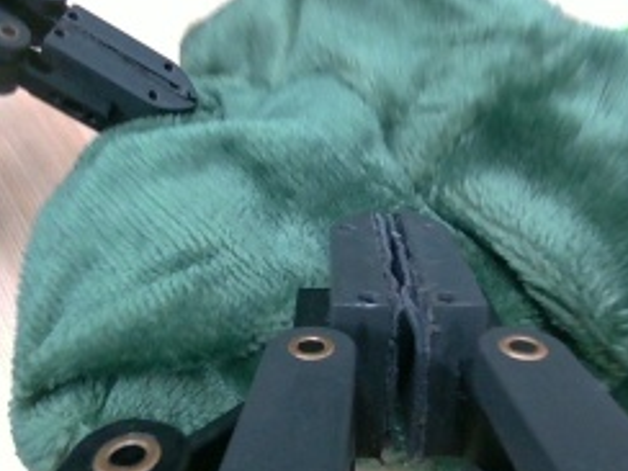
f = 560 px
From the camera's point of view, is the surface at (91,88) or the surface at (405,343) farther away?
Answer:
surface at (91,88)
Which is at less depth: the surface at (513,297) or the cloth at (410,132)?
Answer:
surface at (513,297)
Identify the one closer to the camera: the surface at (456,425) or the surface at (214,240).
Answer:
surface at (456,425)
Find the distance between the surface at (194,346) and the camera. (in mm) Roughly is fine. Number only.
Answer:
91
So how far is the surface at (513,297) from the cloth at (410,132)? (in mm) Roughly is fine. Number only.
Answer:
40
